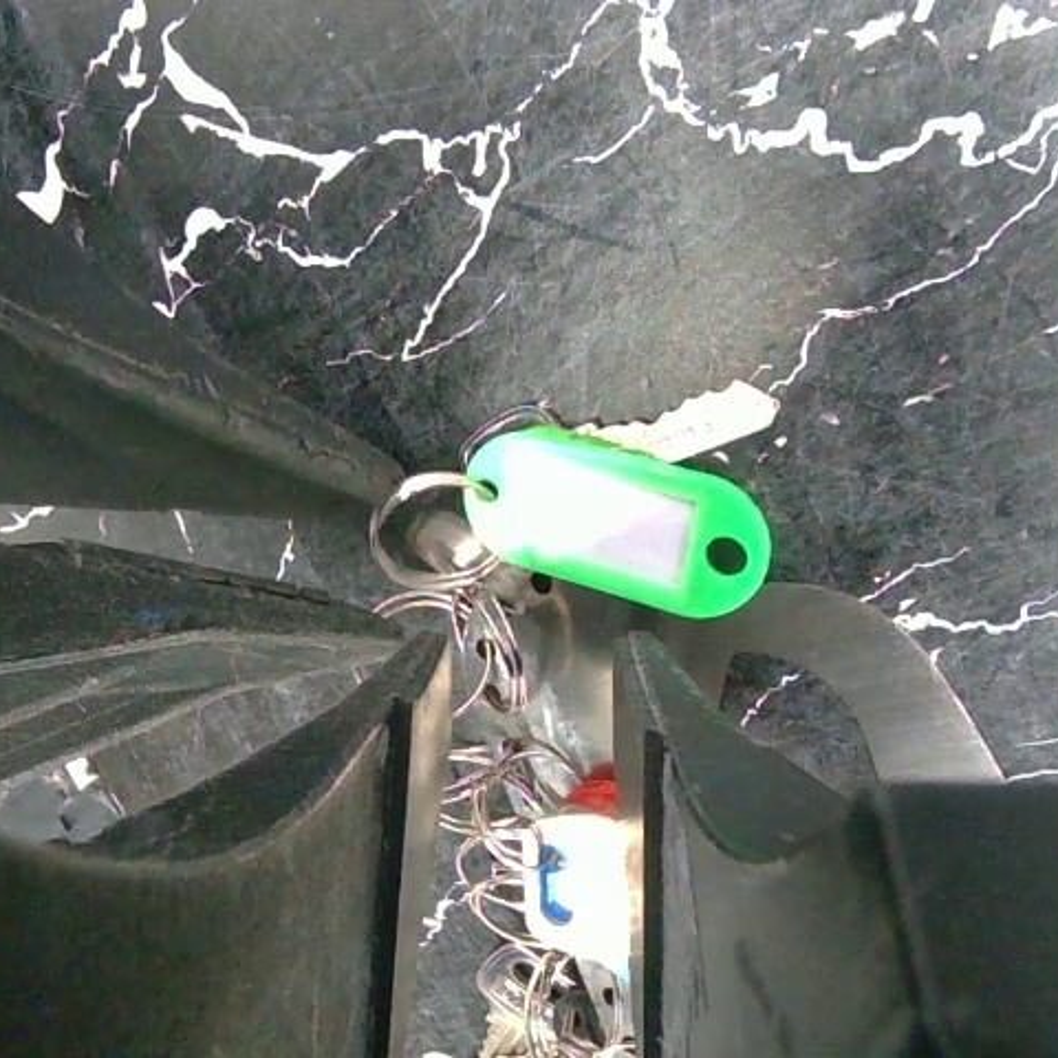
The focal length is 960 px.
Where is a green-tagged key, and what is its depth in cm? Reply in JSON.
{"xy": [598, 516], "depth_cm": 14.4}
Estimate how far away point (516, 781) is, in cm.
17.8
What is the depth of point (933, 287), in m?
0.120
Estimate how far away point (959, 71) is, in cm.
11.1
